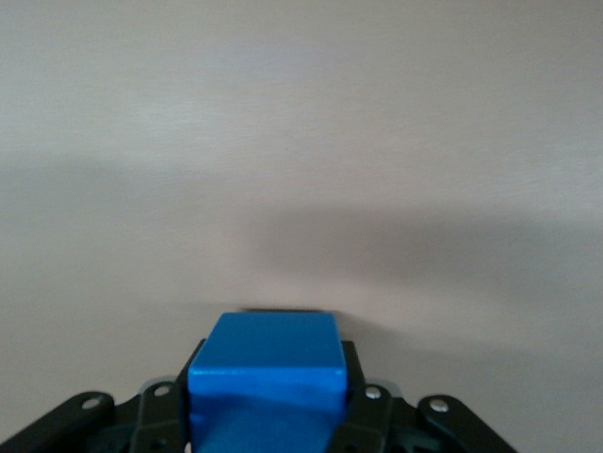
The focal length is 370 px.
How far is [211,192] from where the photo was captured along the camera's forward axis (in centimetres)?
16.1

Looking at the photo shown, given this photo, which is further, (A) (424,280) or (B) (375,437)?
(A) (424,280)

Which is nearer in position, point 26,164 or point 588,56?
point 588,56

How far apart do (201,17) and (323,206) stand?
94mm

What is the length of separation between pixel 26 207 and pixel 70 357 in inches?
2.98

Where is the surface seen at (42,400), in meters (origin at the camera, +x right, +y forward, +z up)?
(-0.132, 0.183, -0.087)

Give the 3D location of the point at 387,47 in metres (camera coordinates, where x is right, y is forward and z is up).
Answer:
(0.034, 0.145, 0.072)

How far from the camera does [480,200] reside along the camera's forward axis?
5.86 inches

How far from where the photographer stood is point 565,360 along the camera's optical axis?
0.502 feet

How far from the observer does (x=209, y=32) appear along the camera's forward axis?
152 mm

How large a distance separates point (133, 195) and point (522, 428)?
0.20m

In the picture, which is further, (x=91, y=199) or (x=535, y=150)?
(x=91, y=199)

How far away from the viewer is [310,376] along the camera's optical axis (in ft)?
0.36

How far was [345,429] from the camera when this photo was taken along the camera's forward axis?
3.55 inches

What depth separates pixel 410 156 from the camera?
0.491 ft

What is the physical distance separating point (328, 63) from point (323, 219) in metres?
0.06

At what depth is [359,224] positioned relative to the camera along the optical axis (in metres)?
0.15

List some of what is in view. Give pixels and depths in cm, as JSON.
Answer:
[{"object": "royal blue block", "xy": [266, 366], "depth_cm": 11.3}]
